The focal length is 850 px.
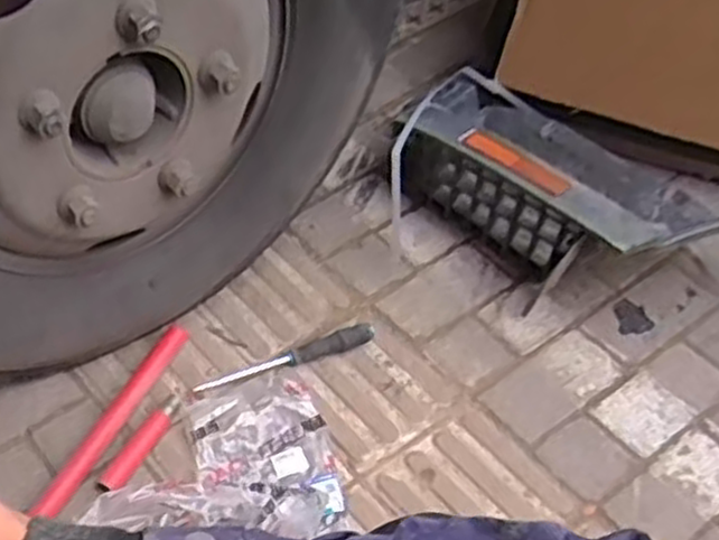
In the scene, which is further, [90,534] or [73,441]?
[73,441]

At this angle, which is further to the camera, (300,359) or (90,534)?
(300,359)

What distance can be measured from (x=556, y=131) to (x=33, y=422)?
869 millimetres

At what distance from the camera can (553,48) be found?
158.1 centimetres

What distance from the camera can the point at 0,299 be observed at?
0.888 metres

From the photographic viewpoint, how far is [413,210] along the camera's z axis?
134.8 centimetres

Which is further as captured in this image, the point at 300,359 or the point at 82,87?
the point at 300,359

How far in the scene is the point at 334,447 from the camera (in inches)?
40.52

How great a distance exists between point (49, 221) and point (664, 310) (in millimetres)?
833

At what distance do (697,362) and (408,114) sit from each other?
0.506 m

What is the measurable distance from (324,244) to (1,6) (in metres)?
0.645

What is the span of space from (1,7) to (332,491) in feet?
1.972

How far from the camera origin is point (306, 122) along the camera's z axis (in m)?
1.062

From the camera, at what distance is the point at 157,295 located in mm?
1055

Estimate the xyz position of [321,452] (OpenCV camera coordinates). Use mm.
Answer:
(-47, 222, 1013)

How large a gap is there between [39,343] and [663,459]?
2.535ft

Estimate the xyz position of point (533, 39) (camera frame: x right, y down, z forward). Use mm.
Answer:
(277, -372, 1579)

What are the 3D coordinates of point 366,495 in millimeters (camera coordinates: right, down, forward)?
(7, 273, 1005)

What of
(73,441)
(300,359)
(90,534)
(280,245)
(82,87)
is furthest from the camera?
(280,245)

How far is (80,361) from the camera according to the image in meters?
1.048

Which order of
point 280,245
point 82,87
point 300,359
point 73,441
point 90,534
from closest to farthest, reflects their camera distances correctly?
point 90,534 < point 82,87 < point 73,441 < point 300,359 < point 280,245

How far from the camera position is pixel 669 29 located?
1.402 metres

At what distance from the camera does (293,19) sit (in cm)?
96.5
